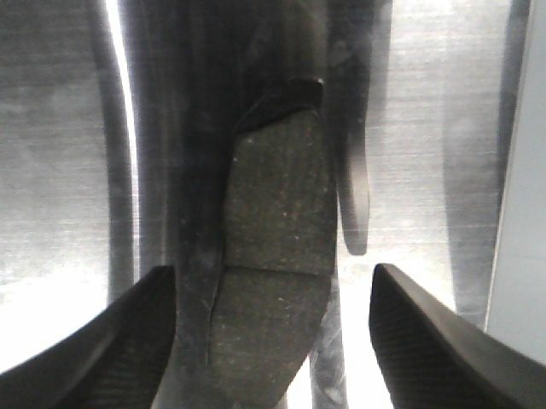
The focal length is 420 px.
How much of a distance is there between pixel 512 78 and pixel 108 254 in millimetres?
136

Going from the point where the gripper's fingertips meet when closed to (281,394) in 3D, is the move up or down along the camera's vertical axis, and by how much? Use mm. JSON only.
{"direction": "down", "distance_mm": 38}

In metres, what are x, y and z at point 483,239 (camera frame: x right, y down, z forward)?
(0.067, 0.015, 0.137)

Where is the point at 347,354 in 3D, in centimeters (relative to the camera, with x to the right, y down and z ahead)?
(2.6, 5.8, 15.3)

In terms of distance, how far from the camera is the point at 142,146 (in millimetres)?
132

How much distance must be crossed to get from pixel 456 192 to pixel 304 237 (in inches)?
1.96

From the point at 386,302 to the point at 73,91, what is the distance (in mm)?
107

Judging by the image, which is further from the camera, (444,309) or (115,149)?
(115,149)

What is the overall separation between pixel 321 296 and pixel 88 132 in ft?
0.29

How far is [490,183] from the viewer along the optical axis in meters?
0.13

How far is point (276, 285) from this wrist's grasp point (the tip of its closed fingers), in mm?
10

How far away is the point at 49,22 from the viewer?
12.1cm

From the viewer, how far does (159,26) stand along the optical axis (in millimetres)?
120

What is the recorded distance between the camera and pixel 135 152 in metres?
0.13

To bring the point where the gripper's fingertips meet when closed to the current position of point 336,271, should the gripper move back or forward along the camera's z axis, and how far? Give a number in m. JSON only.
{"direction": "forward", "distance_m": 0.022}

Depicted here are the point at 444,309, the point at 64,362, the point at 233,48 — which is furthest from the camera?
the point at 233,48

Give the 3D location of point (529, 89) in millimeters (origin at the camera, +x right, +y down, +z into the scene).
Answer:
(74, -30, 124)

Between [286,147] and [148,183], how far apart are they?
0.05 meters

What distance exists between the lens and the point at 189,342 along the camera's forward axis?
15.4 centimetres

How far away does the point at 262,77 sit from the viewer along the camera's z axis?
12.4cm

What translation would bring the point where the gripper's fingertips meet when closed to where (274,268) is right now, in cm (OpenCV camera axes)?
(0.0, -0.7, 0.8)

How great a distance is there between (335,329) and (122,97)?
0.10 metres

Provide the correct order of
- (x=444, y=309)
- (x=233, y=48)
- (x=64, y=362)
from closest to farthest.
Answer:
(x=64, y=362) → (x=444, y=309) → (x=233, y=48)

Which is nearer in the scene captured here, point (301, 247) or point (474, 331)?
point (474, 331)

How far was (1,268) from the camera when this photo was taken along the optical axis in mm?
145

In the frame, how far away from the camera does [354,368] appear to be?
0.506ft
